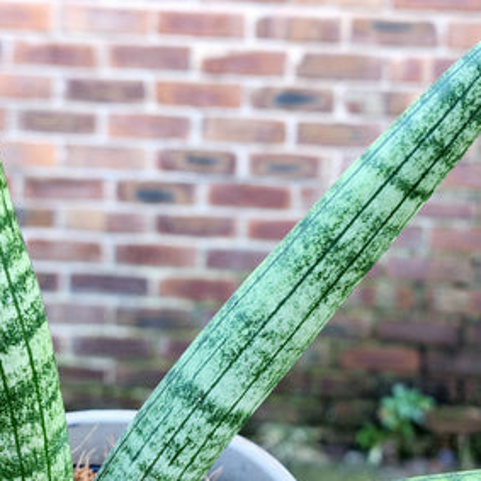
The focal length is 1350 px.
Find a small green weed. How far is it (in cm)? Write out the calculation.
Position in the image: (396, 425)
Edges: (371, 463), (422, 393)
Size in pixels = sqrt((422 - 371)^2 + (463 - 393)^2) = 87 px
Real size: about 20.8 cm
Depth = focal length * real size / size in pixels = 1350 * 20.8 / 87 = 322.8 cm
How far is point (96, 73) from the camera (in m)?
3.054
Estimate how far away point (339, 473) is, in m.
3.226
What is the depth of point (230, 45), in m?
3.030
